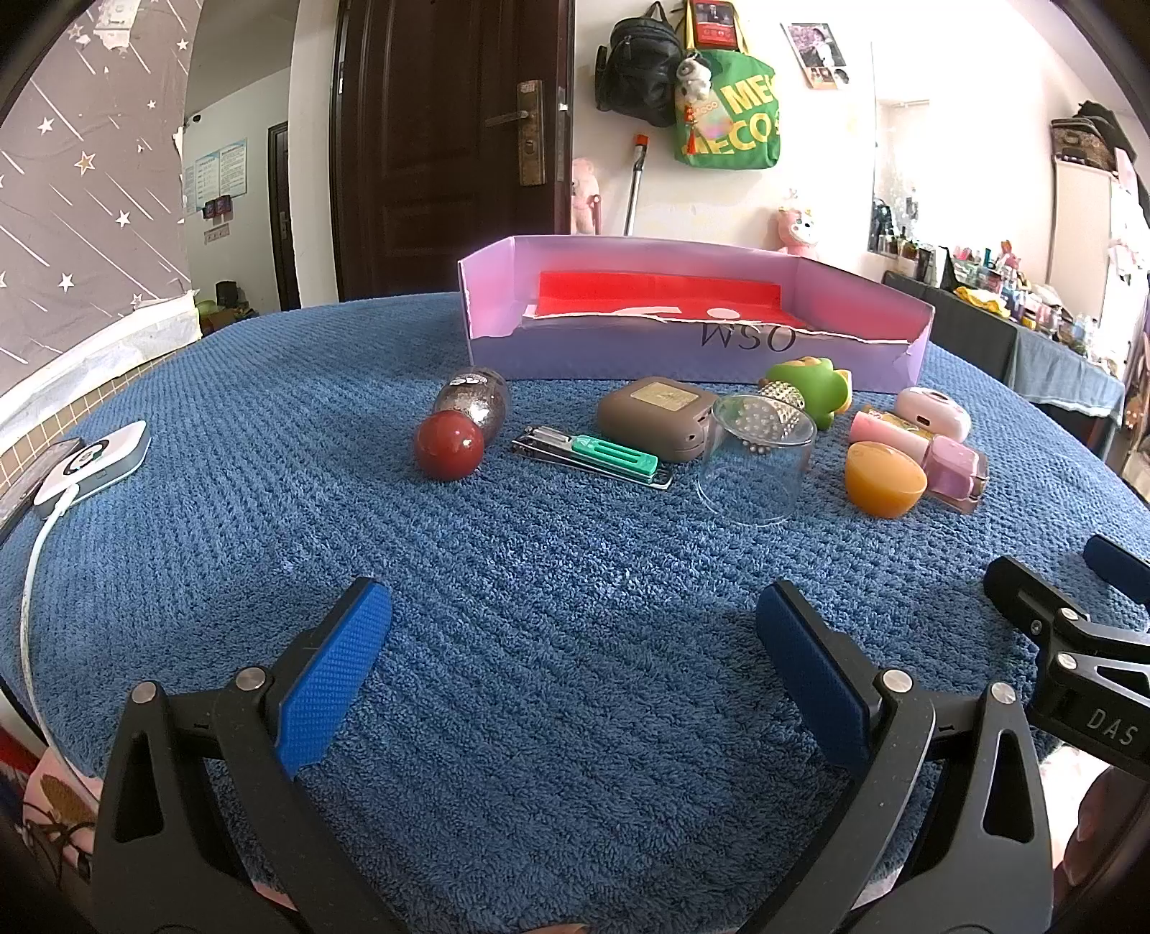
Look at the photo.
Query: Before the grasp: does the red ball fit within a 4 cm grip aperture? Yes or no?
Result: Yes.
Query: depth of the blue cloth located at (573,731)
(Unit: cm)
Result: 8.3 cm.
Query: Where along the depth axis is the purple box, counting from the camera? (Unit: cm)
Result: I'd estimate 30.0 cm.
